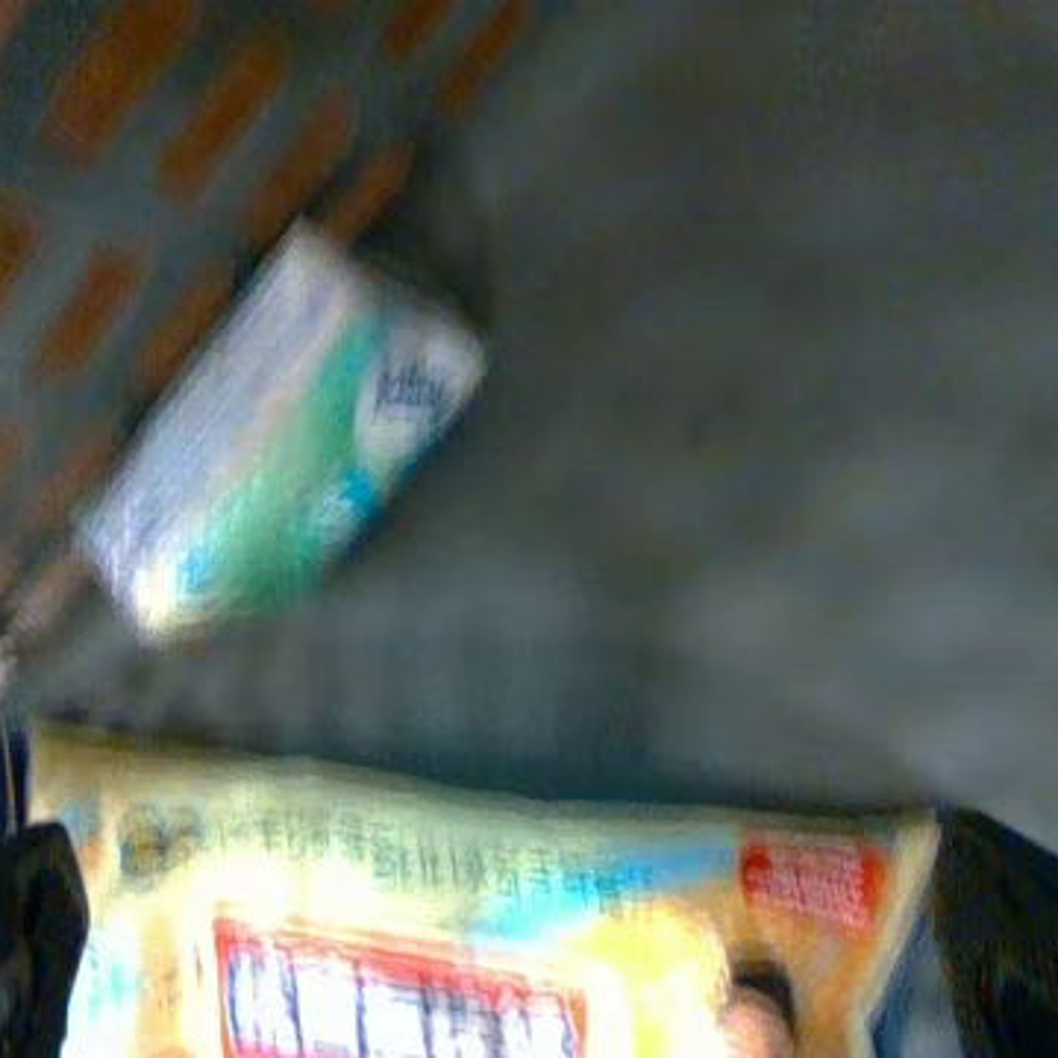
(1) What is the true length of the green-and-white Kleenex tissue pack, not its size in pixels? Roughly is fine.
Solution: Roughly 79 millimeters at its longest.
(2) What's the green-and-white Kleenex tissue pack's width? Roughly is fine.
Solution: Somewhere near 46 millimeters.
